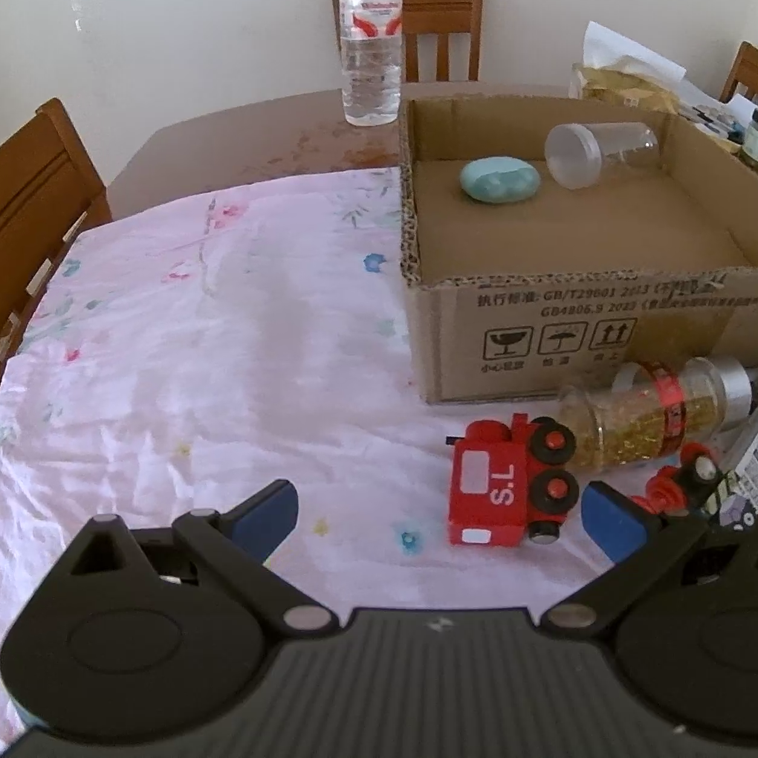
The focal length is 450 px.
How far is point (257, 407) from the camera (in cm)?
20.8
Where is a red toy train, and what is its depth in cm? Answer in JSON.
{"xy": [513, 489], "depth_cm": 16.1}
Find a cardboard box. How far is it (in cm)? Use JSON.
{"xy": [678, 260], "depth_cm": 26.8}
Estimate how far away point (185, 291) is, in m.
0.261
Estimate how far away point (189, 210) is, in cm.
32.1
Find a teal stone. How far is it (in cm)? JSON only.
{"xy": [493, 181], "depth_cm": 28.9}
